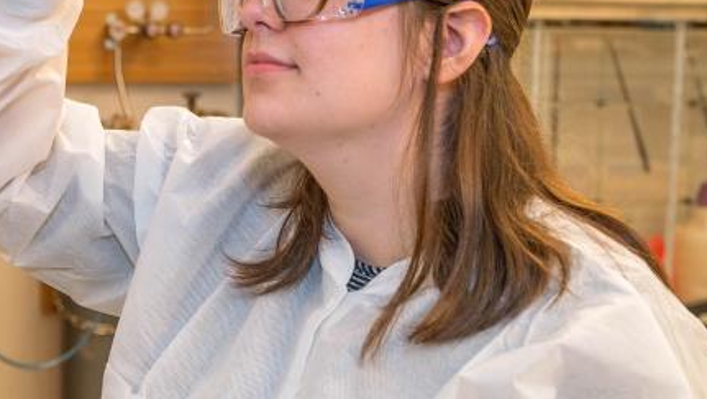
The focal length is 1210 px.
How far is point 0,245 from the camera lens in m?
1.25

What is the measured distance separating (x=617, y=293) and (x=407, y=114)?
25cm

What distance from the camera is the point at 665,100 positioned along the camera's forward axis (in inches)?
118

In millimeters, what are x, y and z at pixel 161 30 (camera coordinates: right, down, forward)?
(-457, -402, 2838)

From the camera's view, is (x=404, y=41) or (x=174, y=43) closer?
(x=404, y=41)

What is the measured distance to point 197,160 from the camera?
125cm

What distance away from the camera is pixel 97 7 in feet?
9.36

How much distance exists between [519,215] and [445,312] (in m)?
0.12

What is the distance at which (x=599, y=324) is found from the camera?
0.97 metres

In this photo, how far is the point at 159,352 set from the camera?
1.17 m

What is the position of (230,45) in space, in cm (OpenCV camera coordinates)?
(-30, -38, 293)

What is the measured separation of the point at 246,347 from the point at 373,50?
301mm

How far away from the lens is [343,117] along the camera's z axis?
3.51 ft

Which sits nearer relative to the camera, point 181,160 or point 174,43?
point 181,160

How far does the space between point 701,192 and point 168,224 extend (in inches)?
77.4

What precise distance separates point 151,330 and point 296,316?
0.15m

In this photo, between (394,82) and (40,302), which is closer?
(394,82)

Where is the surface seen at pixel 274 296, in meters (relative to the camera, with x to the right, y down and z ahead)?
(-0.08, 0.09, 1.15)

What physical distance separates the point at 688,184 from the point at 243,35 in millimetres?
2103

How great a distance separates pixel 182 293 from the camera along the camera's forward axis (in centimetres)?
119

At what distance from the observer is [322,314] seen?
43.7 inches
